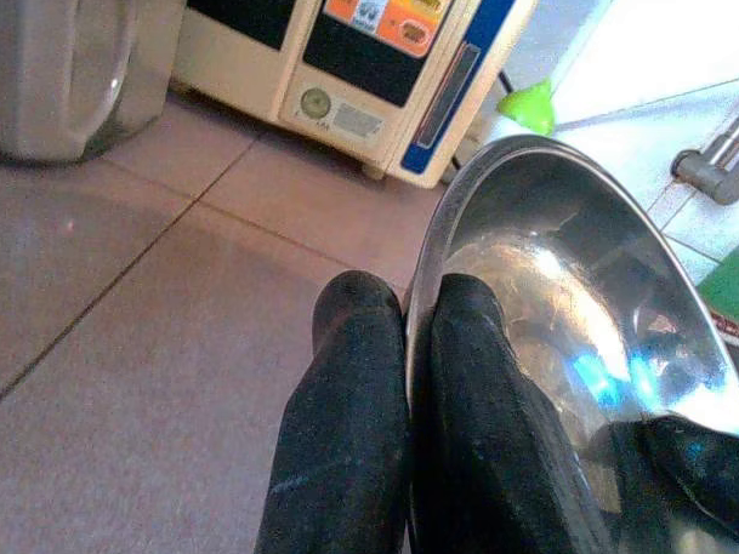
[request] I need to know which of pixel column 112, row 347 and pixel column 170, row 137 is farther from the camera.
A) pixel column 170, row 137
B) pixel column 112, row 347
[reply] A) pixel column 170, row 137
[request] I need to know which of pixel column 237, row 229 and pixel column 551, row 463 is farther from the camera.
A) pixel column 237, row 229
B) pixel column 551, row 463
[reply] A) pixel column 237, row 229
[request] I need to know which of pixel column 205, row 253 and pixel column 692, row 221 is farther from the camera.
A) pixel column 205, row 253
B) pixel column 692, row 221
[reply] B) pixel column 692, row 221
